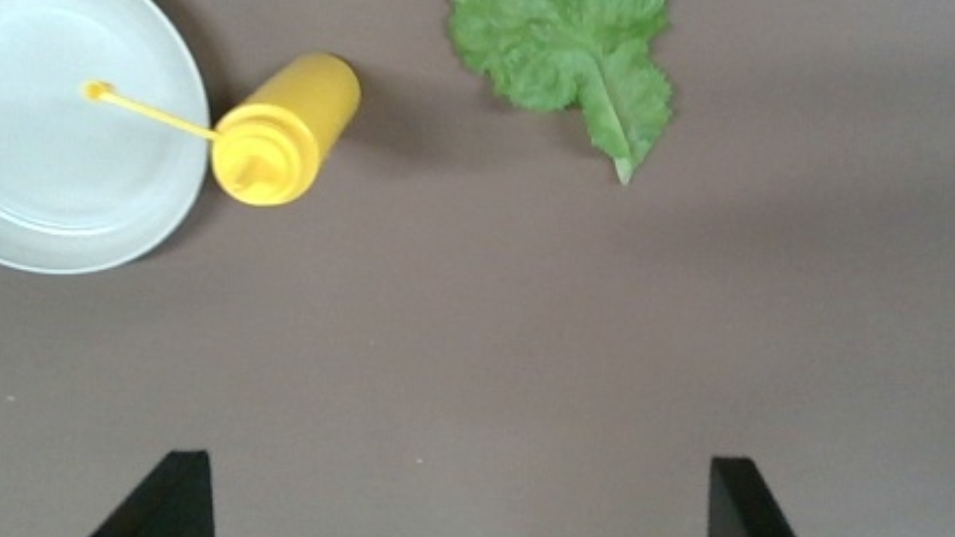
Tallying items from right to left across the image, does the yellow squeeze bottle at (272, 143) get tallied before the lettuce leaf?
no
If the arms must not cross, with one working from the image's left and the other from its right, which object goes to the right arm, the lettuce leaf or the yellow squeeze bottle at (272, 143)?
the lettuce leaf
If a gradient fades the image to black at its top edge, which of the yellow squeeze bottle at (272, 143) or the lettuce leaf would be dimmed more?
the lettuce leaf
